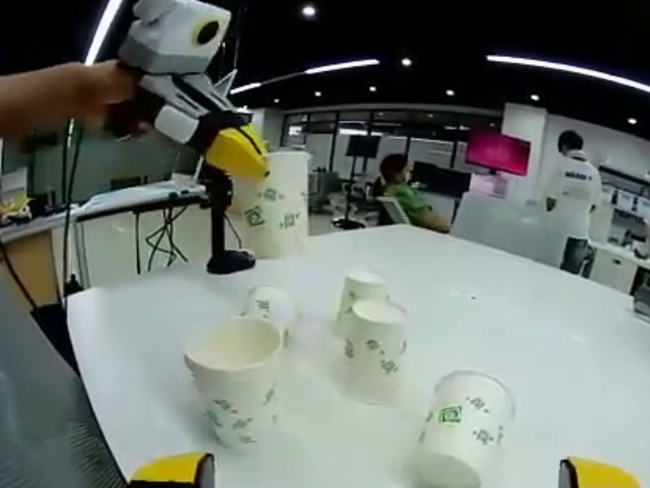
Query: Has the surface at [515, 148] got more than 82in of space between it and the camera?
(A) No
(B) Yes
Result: B
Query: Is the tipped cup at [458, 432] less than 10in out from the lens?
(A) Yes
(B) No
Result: A
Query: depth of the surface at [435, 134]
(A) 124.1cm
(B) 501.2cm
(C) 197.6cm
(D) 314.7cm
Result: B
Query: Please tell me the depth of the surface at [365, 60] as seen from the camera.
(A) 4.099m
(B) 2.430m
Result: A
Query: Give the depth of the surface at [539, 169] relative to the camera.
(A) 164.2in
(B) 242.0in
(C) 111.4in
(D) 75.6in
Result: A
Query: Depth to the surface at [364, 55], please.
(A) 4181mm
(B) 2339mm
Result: A
